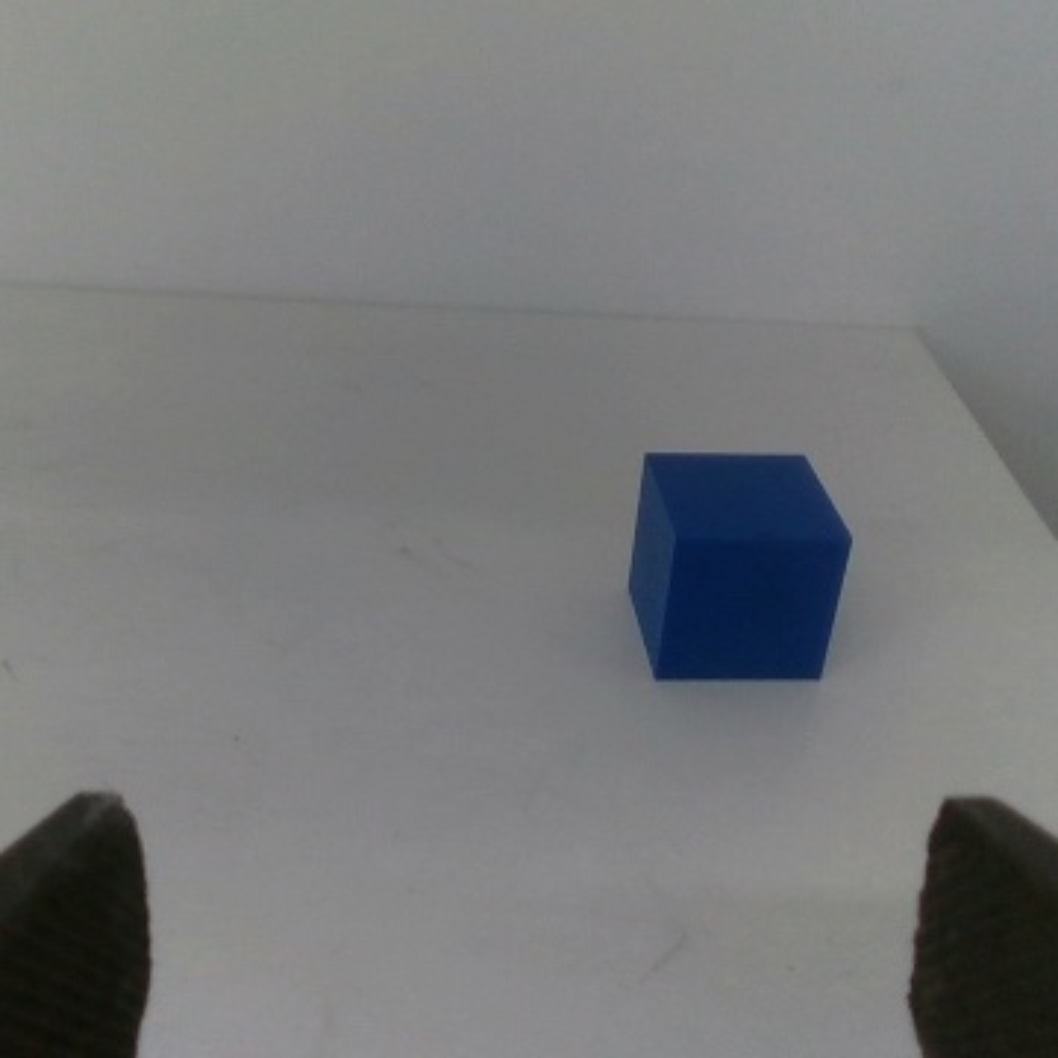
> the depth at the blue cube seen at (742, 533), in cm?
38.0 centimeters.
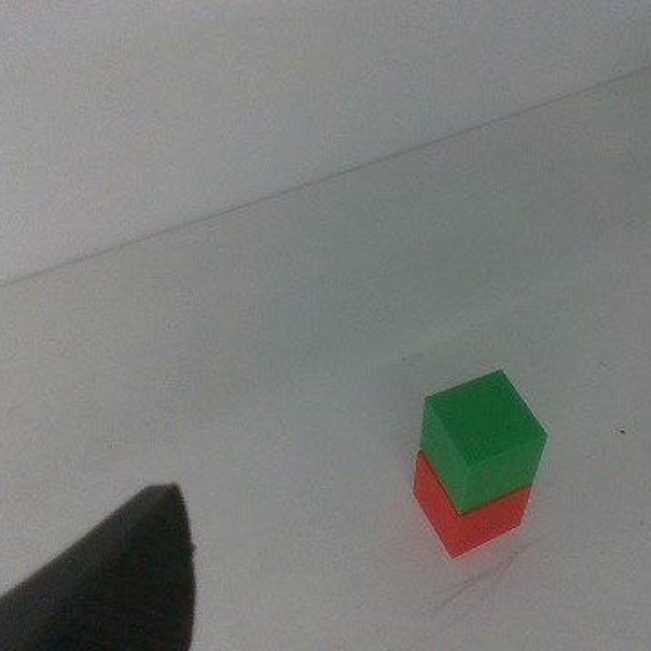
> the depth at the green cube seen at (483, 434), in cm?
44.0 centimeters.
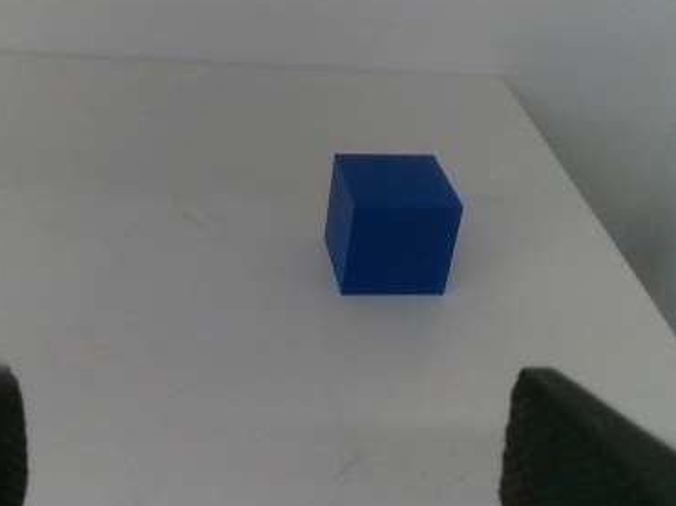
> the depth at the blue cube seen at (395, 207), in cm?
37.7 centimeters.
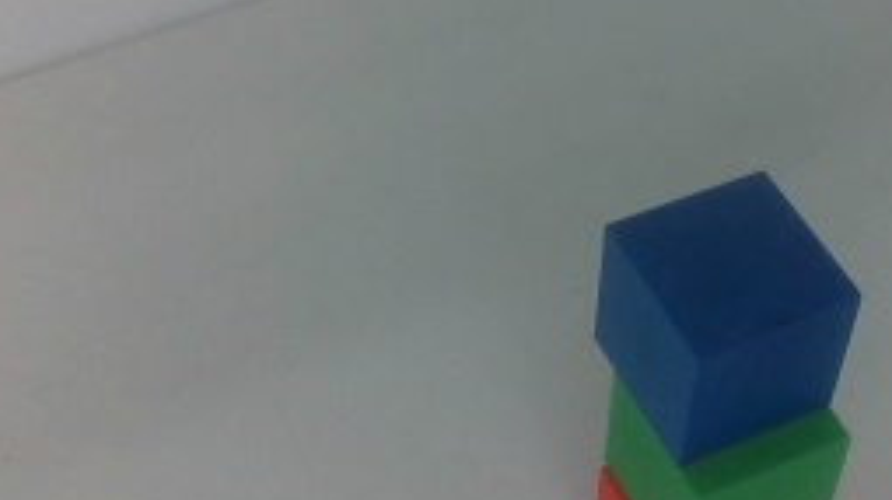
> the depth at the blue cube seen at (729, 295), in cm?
40.2 centimeters.
